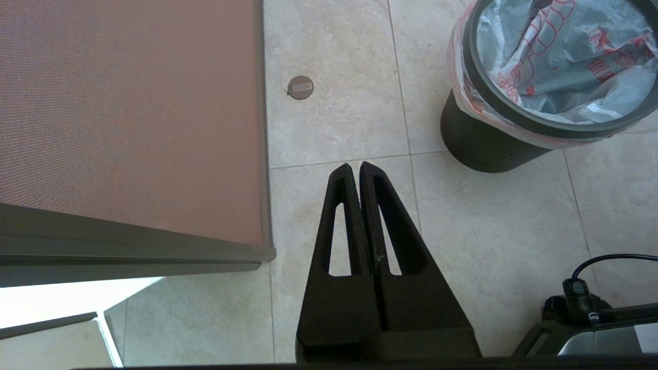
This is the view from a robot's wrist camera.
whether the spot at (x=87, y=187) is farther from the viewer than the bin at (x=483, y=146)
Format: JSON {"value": false}
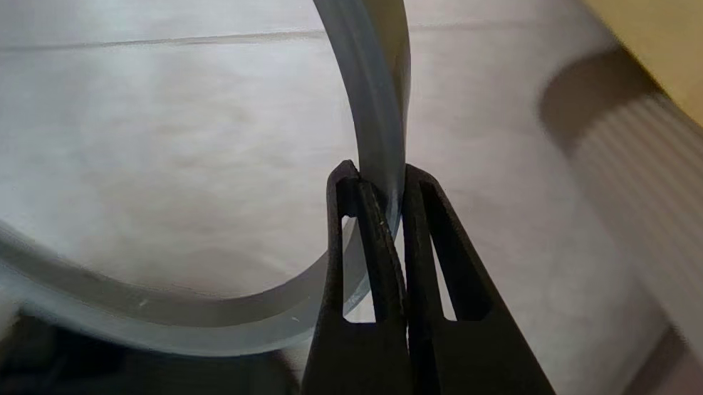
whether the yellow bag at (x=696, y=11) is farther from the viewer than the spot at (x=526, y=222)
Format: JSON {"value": false}
